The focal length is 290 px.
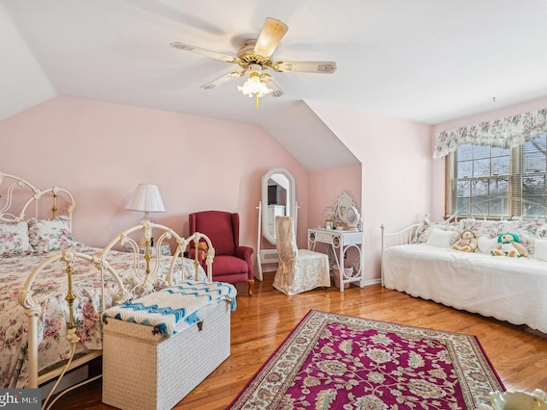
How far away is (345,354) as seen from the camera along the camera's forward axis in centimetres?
215

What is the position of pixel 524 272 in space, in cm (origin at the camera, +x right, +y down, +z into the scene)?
(229, 62, 257)

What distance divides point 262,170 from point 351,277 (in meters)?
2.08

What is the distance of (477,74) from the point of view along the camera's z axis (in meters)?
2.67

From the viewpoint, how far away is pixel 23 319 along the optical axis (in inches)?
56.9

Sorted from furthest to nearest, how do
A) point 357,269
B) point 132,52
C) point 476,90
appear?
point 357,269 > point 476,90 > point 132,52

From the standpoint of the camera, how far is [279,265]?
12.7 feet

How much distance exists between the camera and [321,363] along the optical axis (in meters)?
2.04

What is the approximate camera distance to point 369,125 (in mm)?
3936

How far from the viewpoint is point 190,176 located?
4109 mm

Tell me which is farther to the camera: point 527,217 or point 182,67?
point 527,217

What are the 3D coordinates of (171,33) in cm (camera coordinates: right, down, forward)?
(-73, -124, 213)

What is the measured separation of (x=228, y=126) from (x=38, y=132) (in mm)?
2243

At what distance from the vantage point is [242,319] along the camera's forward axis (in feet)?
9.41

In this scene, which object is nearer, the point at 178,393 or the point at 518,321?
the point at 178,393

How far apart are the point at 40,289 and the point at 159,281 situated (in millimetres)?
723

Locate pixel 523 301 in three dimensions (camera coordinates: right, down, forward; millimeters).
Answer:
(2263, 876, 2553)

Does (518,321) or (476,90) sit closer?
(518,321)

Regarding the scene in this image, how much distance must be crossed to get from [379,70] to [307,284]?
257 centimetres

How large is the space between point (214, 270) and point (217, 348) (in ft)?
4.23

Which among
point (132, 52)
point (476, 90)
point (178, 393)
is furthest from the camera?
point (476, 90)

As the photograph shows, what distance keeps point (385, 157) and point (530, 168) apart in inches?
64.5

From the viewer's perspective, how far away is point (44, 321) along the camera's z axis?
151 cm
